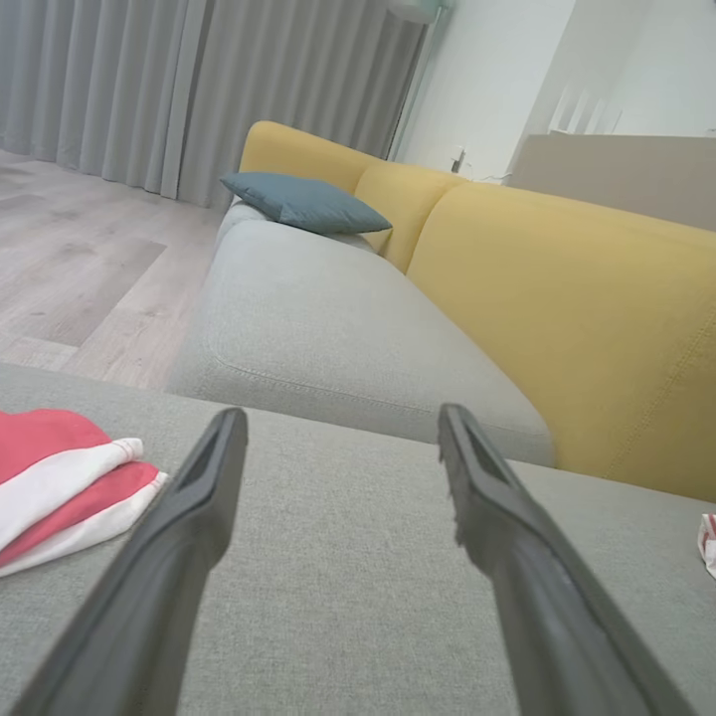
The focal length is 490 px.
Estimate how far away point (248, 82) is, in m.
3.214
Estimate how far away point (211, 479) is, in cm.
8.6
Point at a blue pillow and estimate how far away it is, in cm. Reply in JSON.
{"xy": [305, 205], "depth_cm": 161.7}
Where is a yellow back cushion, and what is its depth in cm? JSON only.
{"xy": [663, 331], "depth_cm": 65.1}
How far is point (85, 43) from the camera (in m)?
2.962
